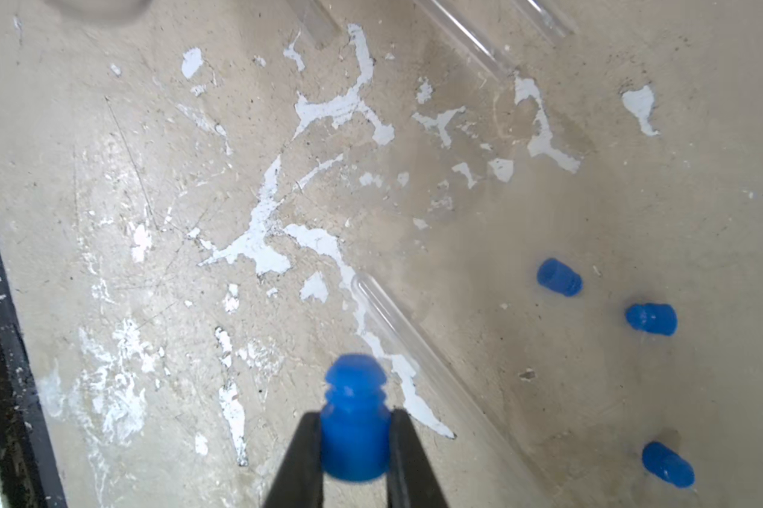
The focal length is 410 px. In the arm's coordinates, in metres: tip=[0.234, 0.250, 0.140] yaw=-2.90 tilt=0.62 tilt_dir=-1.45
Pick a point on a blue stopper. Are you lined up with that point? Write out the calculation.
Blue stopper: pixel (354, 416)
Where the gripper would land if it went straight down: (352, 436)
Error right in the picture ≈ -0.001 m
Error up in the picture ≈ 0.008 m
Picture right, in the arm's axes = (cos(yaw), sin(yaw)) = (cos(-2.90), sin(-2.90)) = (-0.971, -0.239)
Picture up, in the arm's axes = (-sin(yaw), cos(yaw)) = (0.239, -0.971)
Move = error right × picture right + error up × picture up = -0.001 × (-0.971, -0.239) + 0.008 × (0.239, -0.971) = (0.003, -0.008) m
Goal = tip + move = (0.234, 0.250) + (0.003, -0.008) = (0.237, 0.242) m
Distance to move = √(0.003² + (-0.008)²) = 0.009 m
Lined up (within 0.02 m)? 0.009 < 0.02, so yes
